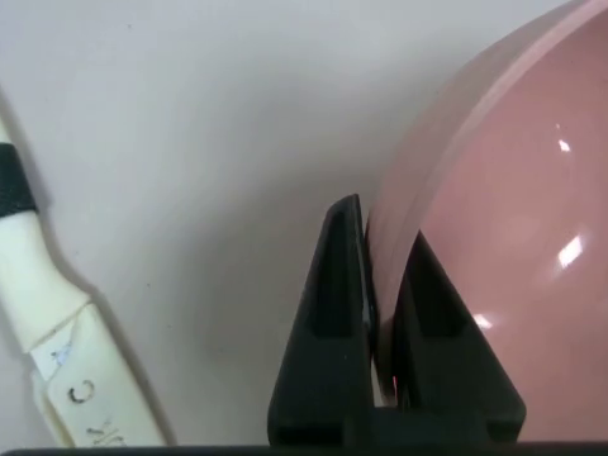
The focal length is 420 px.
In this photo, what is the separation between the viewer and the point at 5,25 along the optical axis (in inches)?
6.55

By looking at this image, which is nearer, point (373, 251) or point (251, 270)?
point (373, 251)

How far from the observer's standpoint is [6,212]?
141 mm

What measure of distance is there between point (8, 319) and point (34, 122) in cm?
7.2

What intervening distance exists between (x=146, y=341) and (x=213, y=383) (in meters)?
0.028

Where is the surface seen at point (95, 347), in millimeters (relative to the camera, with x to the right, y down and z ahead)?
(-68, 39, 140)

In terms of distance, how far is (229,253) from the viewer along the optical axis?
16.2cm

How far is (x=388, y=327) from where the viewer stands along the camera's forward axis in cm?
8.0

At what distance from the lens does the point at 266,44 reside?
18.6 cm

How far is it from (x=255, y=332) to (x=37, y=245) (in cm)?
7.9

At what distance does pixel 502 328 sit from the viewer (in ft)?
0.480

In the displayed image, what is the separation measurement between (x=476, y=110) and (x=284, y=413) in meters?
0.059

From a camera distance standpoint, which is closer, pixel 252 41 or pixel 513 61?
pixel 513 61

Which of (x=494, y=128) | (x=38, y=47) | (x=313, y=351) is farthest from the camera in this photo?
(x=38, y=47)

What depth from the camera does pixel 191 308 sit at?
15.5cm

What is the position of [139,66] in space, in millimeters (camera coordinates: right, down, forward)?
(-66, -65, 173)

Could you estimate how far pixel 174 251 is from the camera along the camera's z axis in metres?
0.159
